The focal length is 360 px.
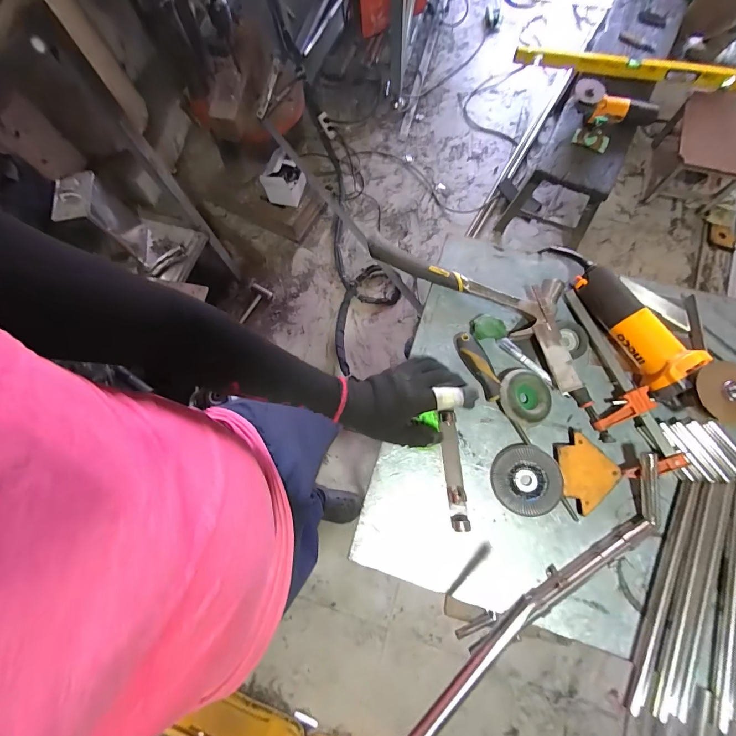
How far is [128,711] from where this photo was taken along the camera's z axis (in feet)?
0.780

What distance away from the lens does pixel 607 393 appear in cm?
54.8

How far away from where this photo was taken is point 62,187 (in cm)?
102.1

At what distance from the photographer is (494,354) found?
0.571 m

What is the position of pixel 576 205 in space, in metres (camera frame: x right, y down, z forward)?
(0.978, -0.760, 1.678)

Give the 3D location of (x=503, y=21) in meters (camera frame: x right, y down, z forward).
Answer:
(0.783, -2.005, 2.074)

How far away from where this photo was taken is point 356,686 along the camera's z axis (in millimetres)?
1201

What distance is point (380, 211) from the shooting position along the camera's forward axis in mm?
1726

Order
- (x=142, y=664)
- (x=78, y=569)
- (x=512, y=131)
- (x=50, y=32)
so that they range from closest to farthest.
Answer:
(x=78, y=569)
(x=142, y=664)
(x=50, y=32)
(x=512, y=131)

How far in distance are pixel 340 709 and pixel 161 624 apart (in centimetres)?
134.9

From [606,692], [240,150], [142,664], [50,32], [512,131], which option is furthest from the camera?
[512,131]

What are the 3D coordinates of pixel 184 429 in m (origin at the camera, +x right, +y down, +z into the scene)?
(-0.179, 0.060, 0.349)

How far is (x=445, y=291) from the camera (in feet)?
1.986

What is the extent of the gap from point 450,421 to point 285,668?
1.265m

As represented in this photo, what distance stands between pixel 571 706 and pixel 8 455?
1.747 meters

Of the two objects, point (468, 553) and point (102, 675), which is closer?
point (102, 675)

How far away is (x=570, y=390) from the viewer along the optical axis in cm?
52.8

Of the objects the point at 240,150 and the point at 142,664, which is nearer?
the point at 142,664

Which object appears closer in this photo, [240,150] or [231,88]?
[231,88]

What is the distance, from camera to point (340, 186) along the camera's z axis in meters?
1.758

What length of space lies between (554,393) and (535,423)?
59mm

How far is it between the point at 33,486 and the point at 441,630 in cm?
140.5

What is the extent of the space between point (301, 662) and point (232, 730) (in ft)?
0.830
